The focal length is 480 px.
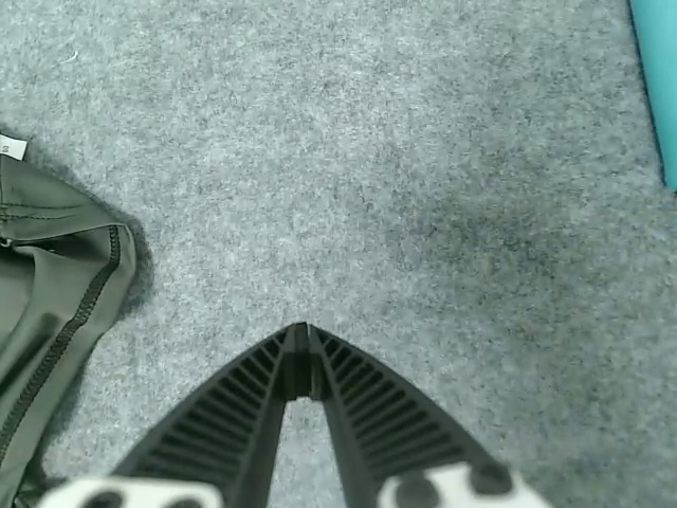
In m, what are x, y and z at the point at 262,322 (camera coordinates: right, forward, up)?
(-0.038, 0.246, -0.035)

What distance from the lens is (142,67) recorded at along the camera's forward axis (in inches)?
10.72

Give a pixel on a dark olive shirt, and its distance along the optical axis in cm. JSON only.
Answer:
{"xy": [48, 287], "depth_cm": 22.4}

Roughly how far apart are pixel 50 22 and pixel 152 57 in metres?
0.072

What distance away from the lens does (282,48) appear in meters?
0.265

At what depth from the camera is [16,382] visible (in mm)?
232

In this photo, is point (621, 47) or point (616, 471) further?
point (621, 47)

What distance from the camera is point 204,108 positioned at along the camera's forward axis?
0.871 feet

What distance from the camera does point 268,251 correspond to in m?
0.250

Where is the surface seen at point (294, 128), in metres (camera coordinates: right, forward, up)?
(-0.023, 0.258, 0.068)

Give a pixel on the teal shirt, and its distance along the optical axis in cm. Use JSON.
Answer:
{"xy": [658, 85], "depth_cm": 22.5}

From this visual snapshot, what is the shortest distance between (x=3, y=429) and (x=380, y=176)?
21.9 cm

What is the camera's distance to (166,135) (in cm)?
26.5

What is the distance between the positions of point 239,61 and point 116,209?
10.6 cm

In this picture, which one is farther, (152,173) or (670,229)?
(152,173)

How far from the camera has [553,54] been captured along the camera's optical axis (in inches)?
9.69

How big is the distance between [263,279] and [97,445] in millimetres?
120

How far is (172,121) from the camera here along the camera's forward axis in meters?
0.266

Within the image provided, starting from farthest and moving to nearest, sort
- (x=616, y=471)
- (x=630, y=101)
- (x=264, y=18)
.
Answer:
(x=264, y=18), (x=630, y=101), (x=616, y=471)
